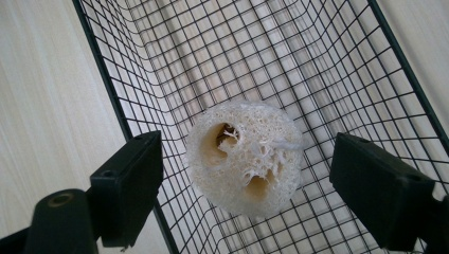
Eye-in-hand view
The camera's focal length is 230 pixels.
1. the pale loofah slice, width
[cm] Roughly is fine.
6 cm.
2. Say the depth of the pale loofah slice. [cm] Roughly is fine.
12 cm.
